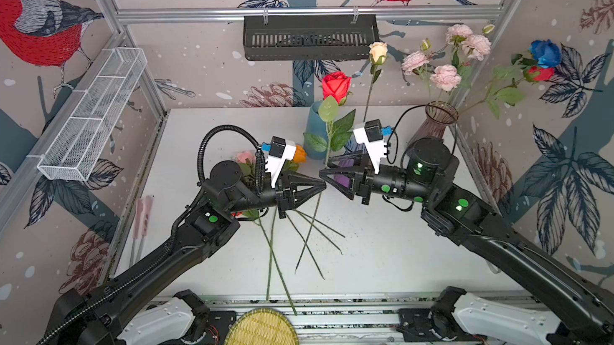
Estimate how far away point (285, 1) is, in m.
0.974
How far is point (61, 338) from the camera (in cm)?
42.2
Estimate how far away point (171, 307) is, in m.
0.609
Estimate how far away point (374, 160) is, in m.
0.549
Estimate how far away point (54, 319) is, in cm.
41.1
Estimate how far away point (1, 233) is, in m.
0.551
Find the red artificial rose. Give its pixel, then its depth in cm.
(503, 88), 81.4 cm
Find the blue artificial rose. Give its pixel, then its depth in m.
(546, 54), 0.729 m
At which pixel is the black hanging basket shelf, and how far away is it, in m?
(297, 36), 1.103 m
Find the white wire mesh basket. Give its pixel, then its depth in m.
(72, 159), 0.704 m
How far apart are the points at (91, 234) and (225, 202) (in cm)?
56.7
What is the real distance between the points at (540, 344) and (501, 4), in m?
0.913
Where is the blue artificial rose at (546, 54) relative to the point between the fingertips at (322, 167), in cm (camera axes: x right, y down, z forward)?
55.0, -26.0, 11.7
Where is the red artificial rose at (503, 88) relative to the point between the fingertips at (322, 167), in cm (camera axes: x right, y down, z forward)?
50.7, -18.9, 20.2
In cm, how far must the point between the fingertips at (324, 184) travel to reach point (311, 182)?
3.2
